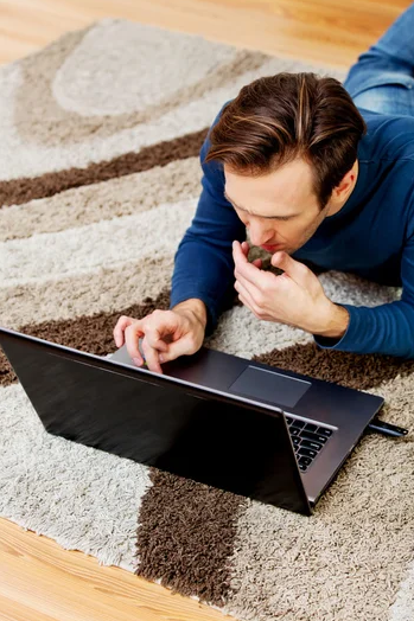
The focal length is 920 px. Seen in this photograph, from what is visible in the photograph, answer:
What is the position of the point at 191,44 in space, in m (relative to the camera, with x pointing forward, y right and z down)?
(2.51, -0.04, -0.73)

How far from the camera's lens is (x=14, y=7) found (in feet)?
9.20

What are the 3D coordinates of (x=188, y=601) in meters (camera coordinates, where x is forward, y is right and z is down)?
(1.15, -0.02, 0.36)

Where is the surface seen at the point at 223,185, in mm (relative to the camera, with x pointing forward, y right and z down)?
(1430, 26, -196)

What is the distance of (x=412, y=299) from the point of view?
1.37 metres

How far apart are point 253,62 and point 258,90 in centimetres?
122

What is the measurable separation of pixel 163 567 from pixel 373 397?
40cm

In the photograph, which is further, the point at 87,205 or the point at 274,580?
the point at 87,205

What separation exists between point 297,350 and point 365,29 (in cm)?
146

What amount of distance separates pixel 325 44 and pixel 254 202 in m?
1.48

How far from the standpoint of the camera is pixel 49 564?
1.21 meters

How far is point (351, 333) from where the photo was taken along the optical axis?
4.38 feet

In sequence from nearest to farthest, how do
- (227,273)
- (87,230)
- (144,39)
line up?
(227,273) < (87,230) < (144,39)

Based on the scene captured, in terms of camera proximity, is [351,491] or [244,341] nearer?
[351,491]

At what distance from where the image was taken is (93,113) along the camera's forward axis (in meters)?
2.22

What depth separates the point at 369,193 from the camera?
1.37 meters

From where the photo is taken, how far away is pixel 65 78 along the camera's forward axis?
2365 millimetres

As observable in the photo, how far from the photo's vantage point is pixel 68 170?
201 centimetres

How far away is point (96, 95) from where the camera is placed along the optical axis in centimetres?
229

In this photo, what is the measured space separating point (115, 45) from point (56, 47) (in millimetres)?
163

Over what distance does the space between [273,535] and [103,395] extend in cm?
29

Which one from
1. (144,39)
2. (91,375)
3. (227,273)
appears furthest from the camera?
(144,39)

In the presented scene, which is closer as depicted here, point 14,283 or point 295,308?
point 295,308
